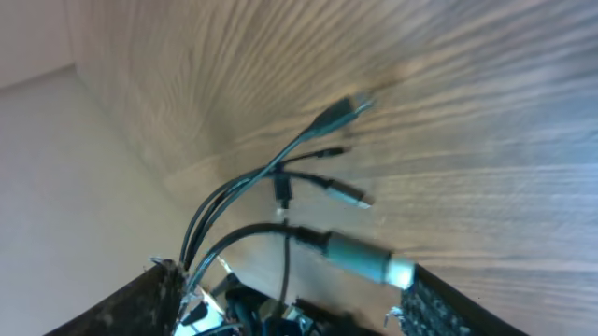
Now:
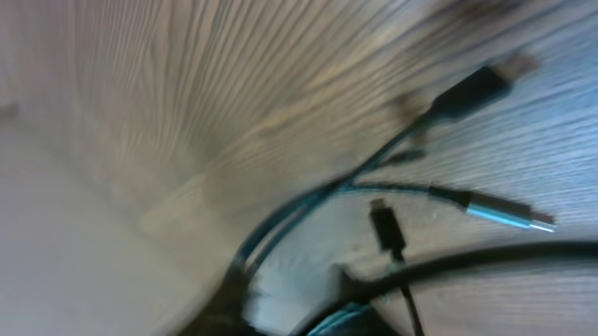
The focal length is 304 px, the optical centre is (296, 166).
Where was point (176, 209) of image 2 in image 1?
[195, 177]
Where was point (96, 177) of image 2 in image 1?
[132, 138]
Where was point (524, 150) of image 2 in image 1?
[436, 187]
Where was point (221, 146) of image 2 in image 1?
[235, 136]
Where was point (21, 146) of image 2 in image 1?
[74, 101]
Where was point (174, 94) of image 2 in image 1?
[203, 90]
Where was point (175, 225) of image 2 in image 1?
[192, 190]
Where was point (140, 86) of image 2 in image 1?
[178, 77]
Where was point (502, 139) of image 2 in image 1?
[422, 176]
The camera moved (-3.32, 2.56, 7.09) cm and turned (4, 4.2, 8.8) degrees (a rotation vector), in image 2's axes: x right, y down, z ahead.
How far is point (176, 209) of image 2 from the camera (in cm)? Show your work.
In image 1: (195, 177)
Lens distortion: small
Corrected for the turn = (195, 177) rotated by (-4, -4.2, -8.8) degrees = (174, 217)
Disparity in y = 217 - 209 = 8 px, too small to triangulate
Depth ~ 54.6 cm
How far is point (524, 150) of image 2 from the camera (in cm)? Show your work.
In image 1: (436, 187)
Lens distortion: small
Corrected for the turn = (436, 187) rotated by (-4, -4.2, -8.8) degrees = (414, 188)
Disparity in x = 414 - 524 = -110 px
Pixels from centre = 414 - 296 = 118 px
Depth = (focal length * move right - pixels from centre * move ahead) / disparity = (304 * (-3.32) - 118 * 7.09) / (-110) = (-1009.28 - 836.62) / (-110) = -1845.9 / (-110) = 16.8 cm
